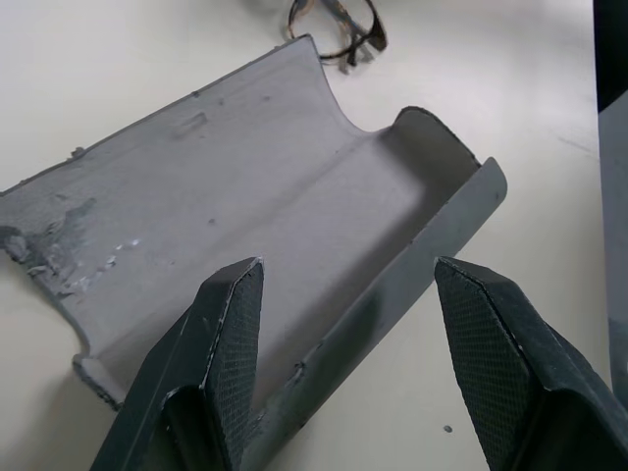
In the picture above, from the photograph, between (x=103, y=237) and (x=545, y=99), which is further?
(x=545, y=99)

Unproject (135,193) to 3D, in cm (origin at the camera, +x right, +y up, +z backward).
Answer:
(-7.0, 1.7, -15.0)

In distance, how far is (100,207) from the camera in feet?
0.474

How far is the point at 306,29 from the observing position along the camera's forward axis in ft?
0.793

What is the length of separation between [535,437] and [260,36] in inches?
9.44

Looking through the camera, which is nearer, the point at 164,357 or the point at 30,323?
the point at 164,357

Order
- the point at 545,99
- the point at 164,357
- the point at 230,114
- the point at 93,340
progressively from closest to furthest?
the point at 164,357, the point at 93,340, the point at 230,114, the point at 545,99

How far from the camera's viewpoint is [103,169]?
148 mm

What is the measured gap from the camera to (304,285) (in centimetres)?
14.9

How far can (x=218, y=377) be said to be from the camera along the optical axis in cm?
6.3

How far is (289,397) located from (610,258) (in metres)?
0.168

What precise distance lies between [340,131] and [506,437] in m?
0.156

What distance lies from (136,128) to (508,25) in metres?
0.269

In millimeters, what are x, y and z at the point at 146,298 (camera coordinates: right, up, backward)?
(-59, -22, -136)

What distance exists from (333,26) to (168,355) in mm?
243

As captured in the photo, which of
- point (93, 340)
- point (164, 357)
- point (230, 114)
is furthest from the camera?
point (230, 114)

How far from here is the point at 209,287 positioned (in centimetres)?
7.9

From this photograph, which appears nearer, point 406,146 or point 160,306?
point 160,306

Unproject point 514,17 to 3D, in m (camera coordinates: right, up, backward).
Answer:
(0.149, 0.164, -0.284)

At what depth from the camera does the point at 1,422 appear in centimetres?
11.5

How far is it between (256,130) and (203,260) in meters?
0.067

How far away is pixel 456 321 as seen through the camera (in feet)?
0.300

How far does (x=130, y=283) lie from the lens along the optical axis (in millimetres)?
138
